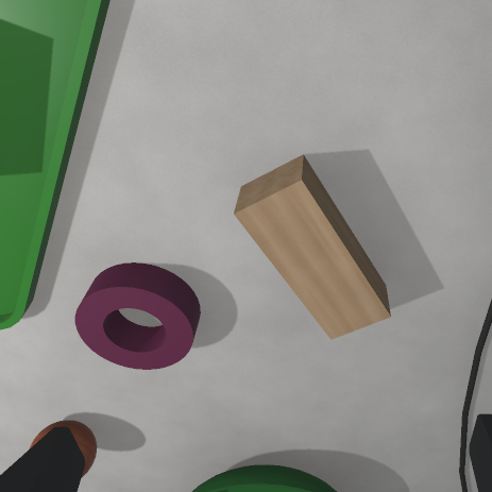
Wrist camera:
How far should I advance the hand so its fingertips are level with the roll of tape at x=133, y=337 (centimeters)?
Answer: 12.5 cm
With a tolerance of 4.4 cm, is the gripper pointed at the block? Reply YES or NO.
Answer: YES
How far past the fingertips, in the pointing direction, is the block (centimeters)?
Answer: 10.9 cm
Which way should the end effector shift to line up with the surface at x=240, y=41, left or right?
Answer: left
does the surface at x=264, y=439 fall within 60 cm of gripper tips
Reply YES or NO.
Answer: YES
